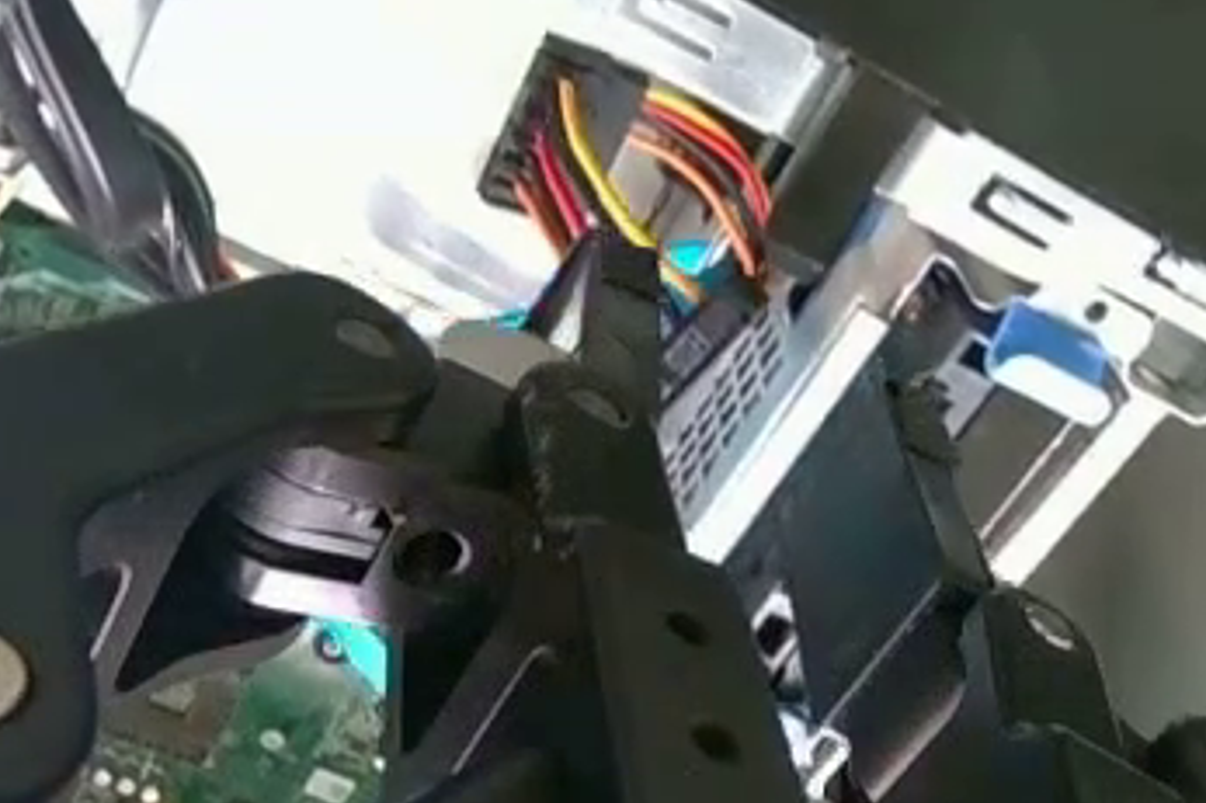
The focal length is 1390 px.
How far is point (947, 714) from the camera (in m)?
0.122
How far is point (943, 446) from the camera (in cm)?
14.8
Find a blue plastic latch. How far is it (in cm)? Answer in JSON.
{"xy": [1047, 356], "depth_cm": 18.0}
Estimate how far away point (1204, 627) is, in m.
0.235
